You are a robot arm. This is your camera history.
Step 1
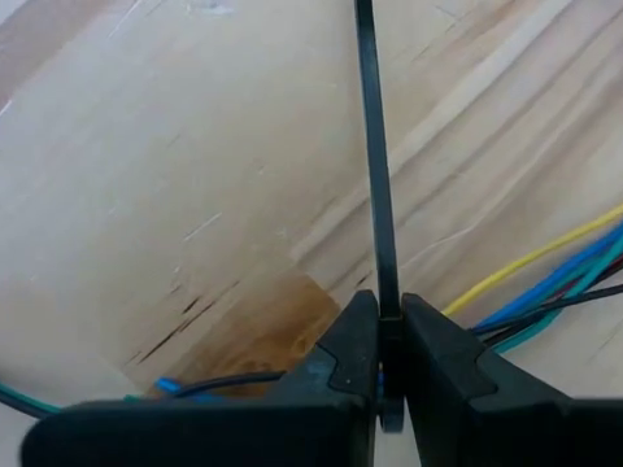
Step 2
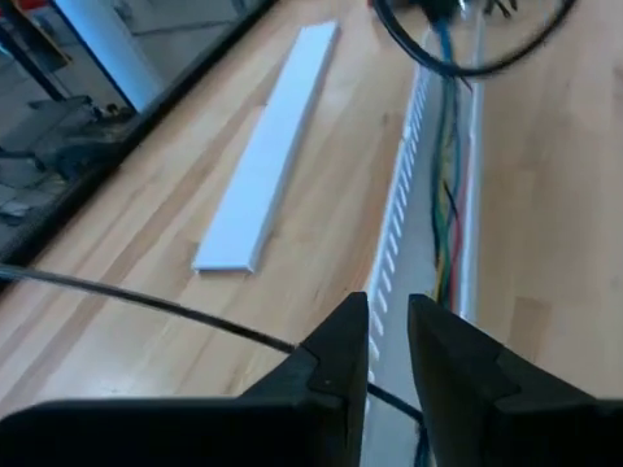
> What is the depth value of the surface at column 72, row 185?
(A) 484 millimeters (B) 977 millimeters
(A) 484 millimeters
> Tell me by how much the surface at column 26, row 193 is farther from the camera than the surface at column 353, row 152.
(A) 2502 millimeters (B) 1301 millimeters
(A) 2502 millimeters
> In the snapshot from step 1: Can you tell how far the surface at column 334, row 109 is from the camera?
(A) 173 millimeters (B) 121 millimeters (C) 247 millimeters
(B) 121 millimeters
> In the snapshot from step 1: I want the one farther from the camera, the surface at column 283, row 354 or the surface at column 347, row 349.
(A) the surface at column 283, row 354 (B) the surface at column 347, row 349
(A) the surface at column 283, row 354
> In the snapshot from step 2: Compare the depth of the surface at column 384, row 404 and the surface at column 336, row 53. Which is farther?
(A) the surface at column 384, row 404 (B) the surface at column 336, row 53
(B) the surface at column 336, row 53
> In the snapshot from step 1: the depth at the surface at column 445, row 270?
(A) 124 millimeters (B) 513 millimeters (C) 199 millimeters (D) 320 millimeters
(A) 124 millimeters
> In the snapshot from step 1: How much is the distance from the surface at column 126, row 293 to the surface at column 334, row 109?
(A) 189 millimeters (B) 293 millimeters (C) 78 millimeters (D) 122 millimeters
(C) 78 millimeters
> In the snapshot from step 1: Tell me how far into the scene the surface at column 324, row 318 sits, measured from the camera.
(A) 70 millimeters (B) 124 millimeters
(B) 124 millimeters
